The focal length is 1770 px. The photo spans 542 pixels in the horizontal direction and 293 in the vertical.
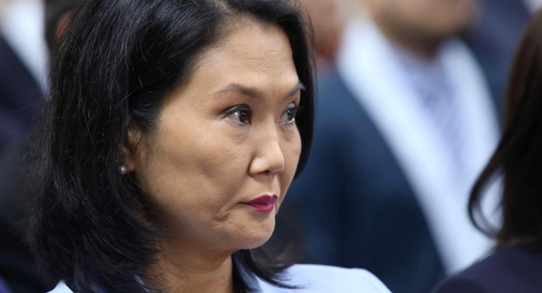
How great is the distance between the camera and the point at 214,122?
3.33m

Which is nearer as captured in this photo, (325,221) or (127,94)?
(127,94)

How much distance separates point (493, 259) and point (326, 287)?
67 cm

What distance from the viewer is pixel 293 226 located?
4961mm

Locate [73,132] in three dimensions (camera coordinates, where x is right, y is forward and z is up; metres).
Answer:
(-0.39, 3.47, 0.03)

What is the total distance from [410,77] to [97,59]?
17.9 ft

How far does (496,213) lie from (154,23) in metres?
2.30

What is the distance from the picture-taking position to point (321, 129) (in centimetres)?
758

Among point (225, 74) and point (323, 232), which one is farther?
point (323, 232)

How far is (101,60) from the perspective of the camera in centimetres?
340

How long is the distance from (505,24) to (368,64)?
3.55m

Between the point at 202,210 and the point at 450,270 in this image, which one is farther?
the point at 450,270

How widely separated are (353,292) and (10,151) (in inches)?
67.9

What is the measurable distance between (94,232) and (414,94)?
5340 millimetres

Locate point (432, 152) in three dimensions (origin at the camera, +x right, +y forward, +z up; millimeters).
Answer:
(746, 8200, -27)

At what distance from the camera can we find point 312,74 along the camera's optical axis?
3.92 metres

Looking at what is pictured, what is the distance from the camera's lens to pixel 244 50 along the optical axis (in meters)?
3.41

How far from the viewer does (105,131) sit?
336 centimetres

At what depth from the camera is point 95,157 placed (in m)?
3.39

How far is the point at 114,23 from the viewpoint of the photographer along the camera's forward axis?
343 cm

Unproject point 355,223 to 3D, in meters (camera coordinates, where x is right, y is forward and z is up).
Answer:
(0.36, 7.44, -0.32)
